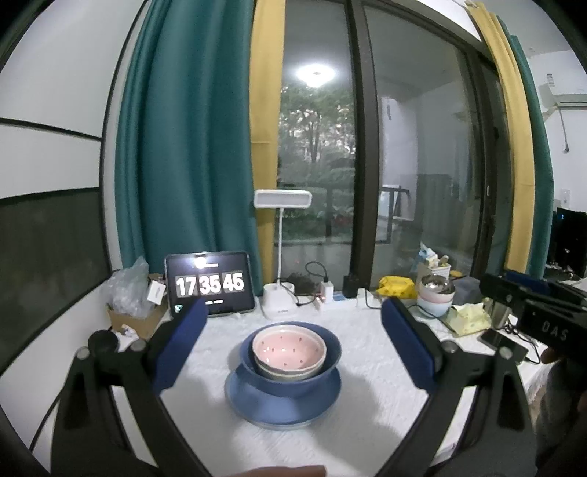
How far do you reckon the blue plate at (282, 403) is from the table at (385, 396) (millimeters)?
~193 mm.
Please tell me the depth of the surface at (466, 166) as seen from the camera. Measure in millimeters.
~883 mm.
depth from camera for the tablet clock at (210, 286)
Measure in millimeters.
~587 mm.
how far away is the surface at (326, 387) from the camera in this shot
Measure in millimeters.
~317 mm.
